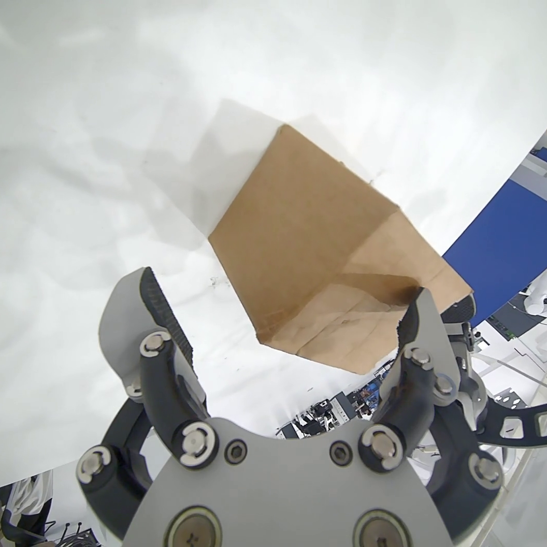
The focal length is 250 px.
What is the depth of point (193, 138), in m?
0.111
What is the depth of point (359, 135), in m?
0.158
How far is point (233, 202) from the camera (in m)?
0.144
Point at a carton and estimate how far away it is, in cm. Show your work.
Location: (316, 244)
Endpoints: (248, 317), (384, 197)
Size in the image = sqrt((384 - 248)^2 + (317 - 197)^2) = 181 px
Physical size ≈ 7.8 cm
Distance = focal length * physical size / size in the image = 250 * 7.8 / 181 = 10.8 cm
